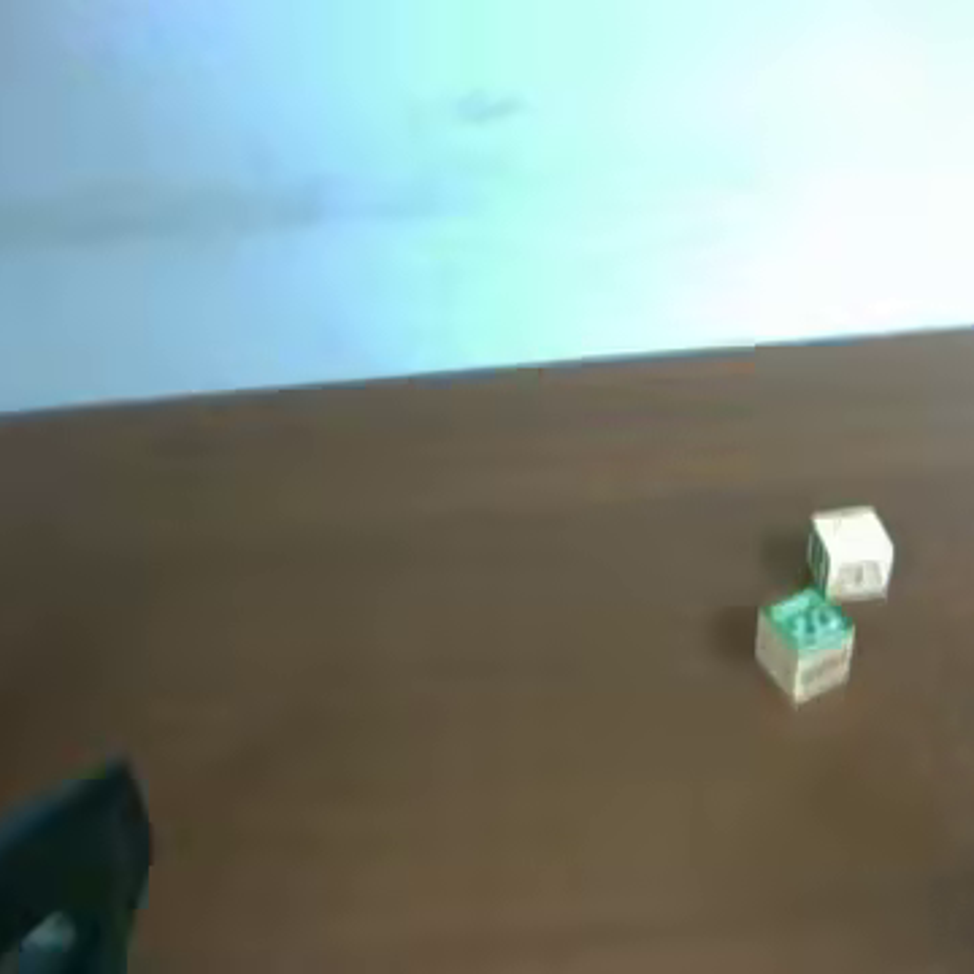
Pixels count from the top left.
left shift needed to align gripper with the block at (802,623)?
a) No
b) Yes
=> a)
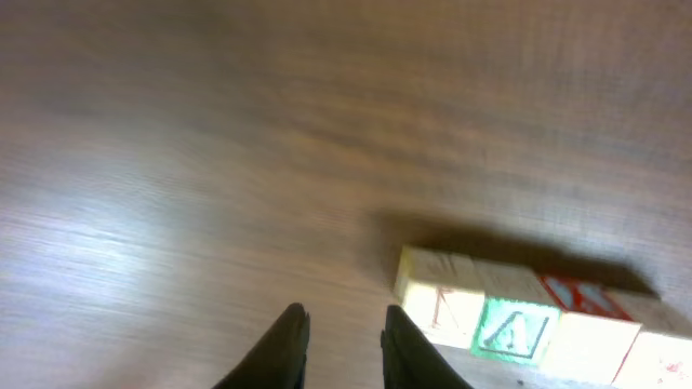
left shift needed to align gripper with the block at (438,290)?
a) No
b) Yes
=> a)
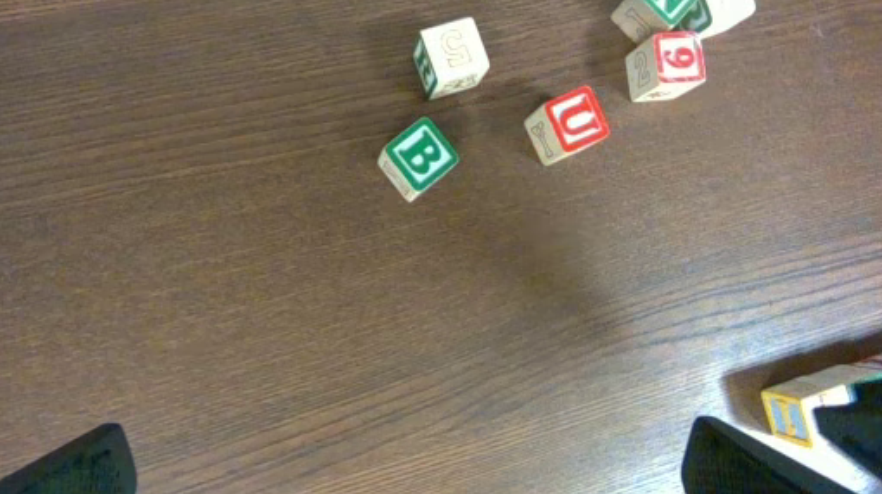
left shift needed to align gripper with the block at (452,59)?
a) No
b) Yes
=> a)
